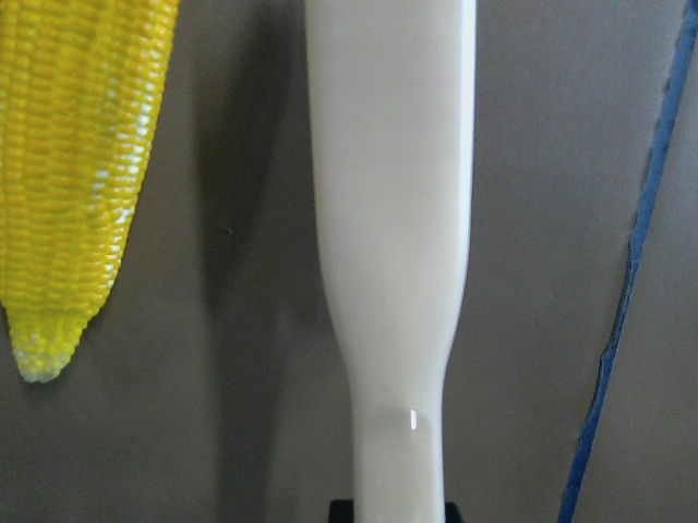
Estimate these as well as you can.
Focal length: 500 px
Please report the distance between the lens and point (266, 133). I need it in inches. 8.6 in
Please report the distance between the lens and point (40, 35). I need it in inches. 6.3 in
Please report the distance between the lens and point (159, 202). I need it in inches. 8.5 in
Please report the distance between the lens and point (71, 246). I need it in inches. 6.9 in
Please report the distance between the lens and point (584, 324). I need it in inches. 10.8 in
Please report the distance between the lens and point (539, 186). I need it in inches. 9.9 in
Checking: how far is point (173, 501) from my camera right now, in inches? 9.7 in
